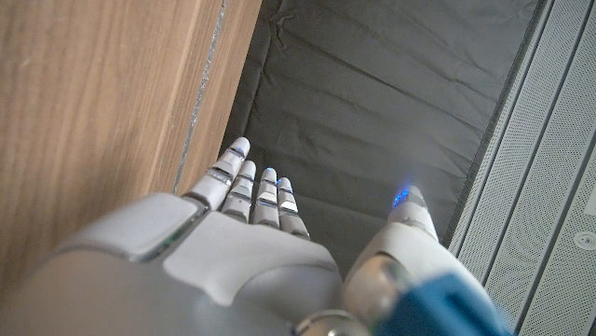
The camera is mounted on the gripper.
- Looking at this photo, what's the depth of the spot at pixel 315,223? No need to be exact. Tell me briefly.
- That's 64 cm.
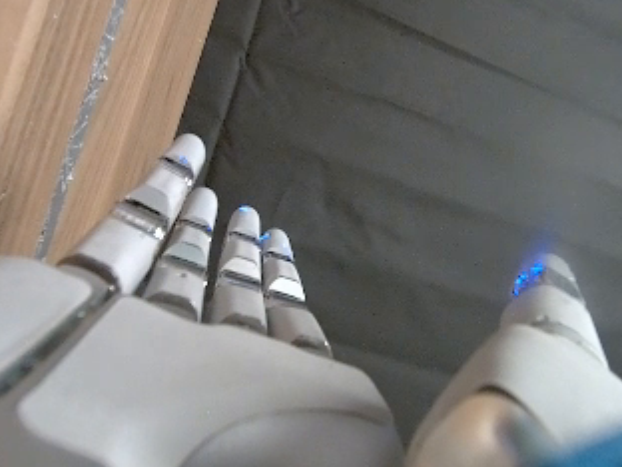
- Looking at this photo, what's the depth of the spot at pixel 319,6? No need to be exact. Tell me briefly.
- That's 54 cm.
